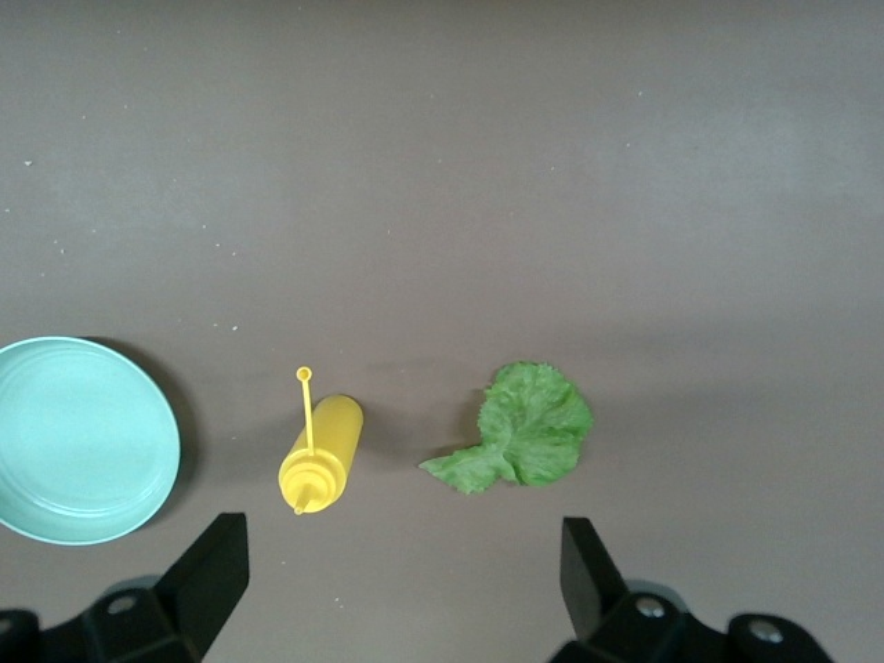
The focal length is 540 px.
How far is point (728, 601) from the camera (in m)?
0.572
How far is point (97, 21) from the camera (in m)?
0.449
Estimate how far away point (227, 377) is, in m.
0.504
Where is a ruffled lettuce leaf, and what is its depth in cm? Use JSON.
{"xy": [525, 433], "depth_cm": 51.6}
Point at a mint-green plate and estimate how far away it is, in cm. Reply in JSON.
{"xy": [76, 439], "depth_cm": 50.1}
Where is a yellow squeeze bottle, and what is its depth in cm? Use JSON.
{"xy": [321, 453], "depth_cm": 38.0}
